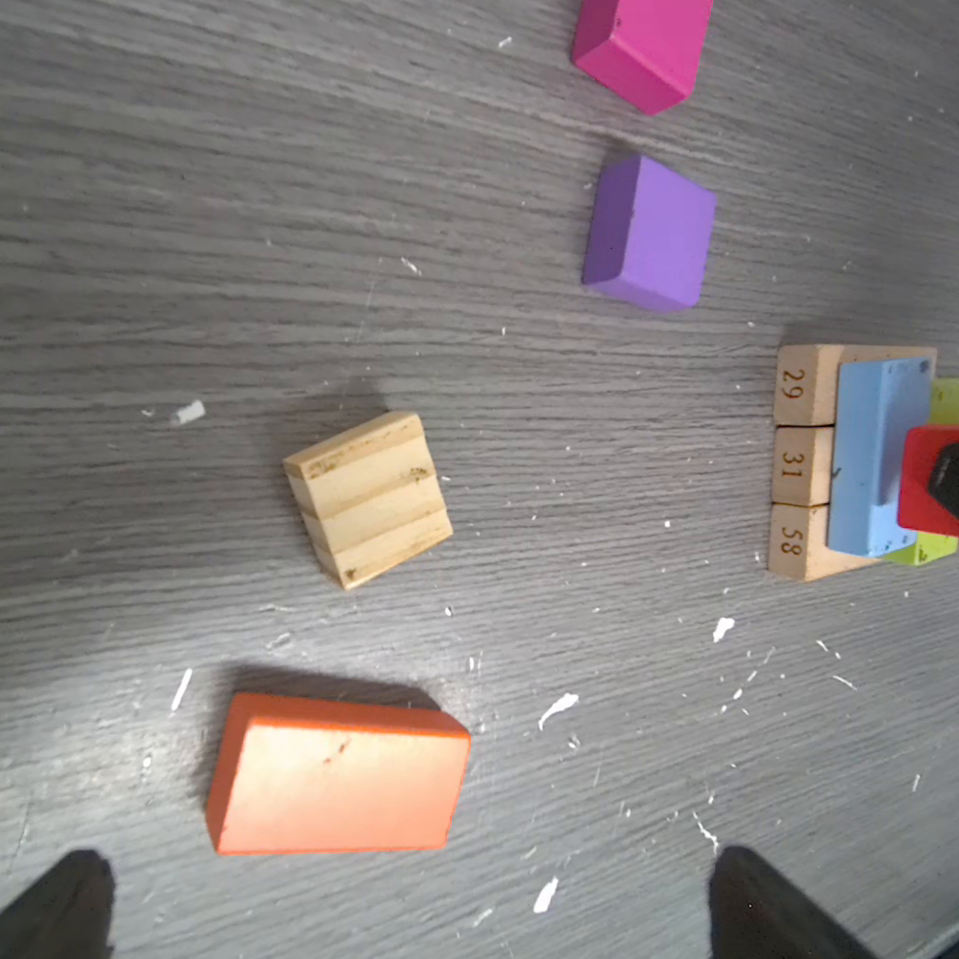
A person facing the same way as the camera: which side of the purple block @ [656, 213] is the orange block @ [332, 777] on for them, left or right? left
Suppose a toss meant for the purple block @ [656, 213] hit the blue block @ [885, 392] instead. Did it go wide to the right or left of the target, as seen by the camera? right
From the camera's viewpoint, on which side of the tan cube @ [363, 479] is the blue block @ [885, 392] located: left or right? right
